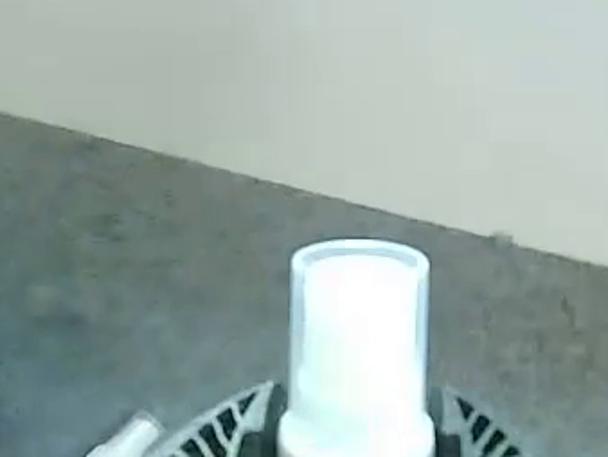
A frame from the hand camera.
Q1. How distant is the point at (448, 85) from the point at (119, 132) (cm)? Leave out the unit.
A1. 21

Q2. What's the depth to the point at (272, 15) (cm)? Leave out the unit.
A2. 41

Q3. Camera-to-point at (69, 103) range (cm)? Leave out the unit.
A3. 51

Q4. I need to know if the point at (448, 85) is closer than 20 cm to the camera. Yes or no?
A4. no

